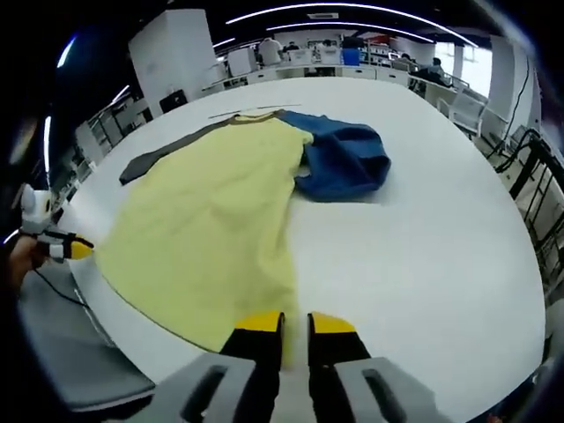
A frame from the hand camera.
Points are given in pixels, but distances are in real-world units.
If I drew a straight line from point x=235, y=284 to point x=436, y=317, how long would it be? Tell me briefly. Best guess: 169 mm.
What's the distance to point x=301, y=213 from the camera position? Answer in a sentence. The camera is 178 mm from point x=301, y=213.
What's the distance to point x=171, y=278 from the camera position? Answer in a sentence. Point x=171, y=278 sits about 153 mm away.
Let me know whether point x=235, y=284 is farther from the camera than 300 mm. No
Quick one: depth of point x=379, y=200? Answer in a sentence. Point x=379, y=200 sits about 176 mm away.
Quick one: depth of point x=277, y=76? Tell me briefly. 1748 mm from the camera.
